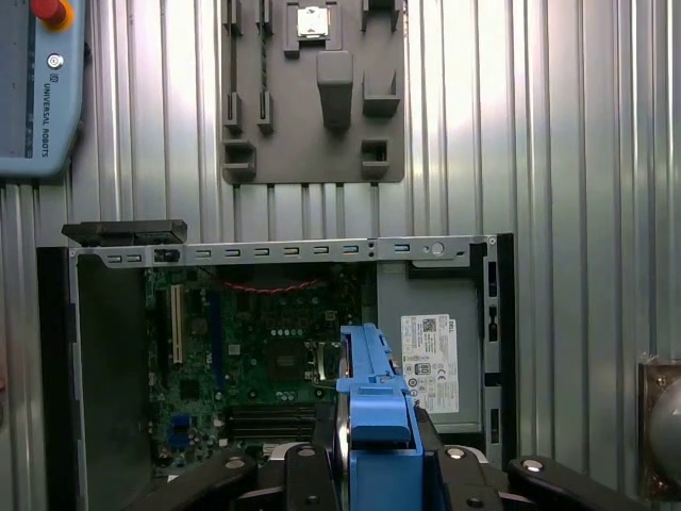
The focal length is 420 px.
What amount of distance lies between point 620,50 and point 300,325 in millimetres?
481

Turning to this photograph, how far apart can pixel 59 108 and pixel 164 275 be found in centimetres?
21.3

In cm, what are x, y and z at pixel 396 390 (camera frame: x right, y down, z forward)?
(1.8, 4.2, 13.8)

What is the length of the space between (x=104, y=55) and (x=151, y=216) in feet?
0.640

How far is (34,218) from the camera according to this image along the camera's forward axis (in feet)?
1.611

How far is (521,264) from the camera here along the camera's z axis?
482 mm

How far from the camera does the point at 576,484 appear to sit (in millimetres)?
97

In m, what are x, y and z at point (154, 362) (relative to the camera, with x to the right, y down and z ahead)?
(-0.210, 0.115, 0.473)

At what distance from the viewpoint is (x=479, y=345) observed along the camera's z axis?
324mm

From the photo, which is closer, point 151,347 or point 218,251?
point 218,251

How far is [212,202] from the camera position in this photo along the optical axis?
48.6 cm

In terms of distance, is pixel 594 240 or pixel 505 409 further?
pixel 594 240

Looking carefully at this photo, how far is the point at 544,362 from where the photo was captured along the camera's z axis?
483 mm

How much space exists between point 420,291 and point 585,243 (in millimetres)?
273

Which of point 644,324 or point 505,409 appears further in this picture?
point 644,324

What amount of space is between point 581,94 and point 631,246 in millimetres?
184

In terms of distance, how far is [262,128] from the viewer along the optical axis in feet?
1.518

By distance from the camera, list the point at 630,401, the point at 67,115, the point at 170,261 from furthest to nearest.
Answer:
the point at 630,401, the point at 67,115, the point at 170,261

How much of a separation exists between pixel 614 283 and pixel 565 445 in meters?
0.196

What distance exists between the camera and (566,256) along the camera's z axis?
0.481m

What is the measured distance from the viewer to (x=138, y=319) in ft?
1.493

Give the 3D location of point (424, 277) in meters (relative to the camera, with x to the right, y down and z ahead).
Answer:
(0.064, 0.012, 0.324)

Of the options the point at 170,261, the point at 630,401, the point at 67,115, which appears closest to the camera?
the point at 170,261
